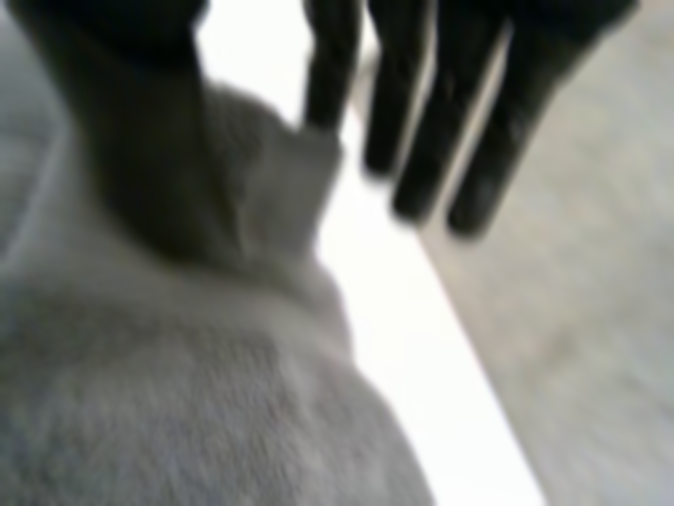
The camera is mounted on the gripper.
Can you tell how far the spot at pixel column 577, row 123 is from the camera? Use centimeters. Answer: 56.4 centimeters.
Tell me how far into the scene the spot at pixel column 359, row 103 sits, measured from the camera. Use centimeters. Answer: 78.8 centimeters.
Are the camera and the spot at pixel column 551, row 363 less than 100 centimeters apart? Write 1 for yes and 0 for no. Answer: 1
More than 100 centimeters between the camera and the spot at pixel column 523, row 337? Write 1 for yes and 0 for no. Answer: 0
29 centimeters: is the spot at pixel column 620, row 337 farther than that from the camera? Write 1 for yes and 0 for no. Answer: 1
